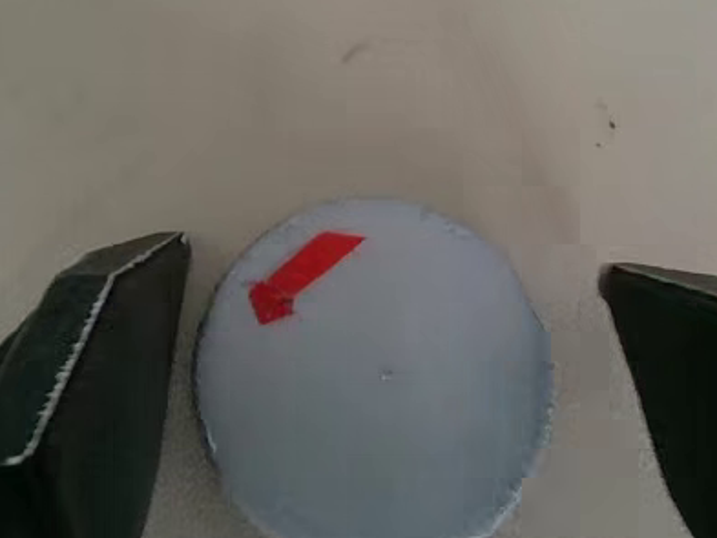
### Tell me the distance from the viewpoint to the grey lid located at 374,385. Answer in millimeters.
Around 92 mm.

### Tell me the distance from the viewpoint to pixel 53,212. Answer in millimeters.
Around 104 mm.

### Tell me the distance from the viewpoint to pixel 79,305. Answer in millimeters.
Around 70 mm.

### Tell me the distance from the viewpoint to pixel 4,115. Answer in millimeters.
Around 107 mm.

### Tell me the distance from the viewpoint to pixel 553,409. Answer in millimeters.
Around 107 mm.

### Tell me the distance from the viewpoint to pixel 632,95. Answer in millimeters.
Around 125 mm.

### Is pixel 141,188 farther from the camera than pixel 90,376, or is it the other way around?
Pixel 141,188.

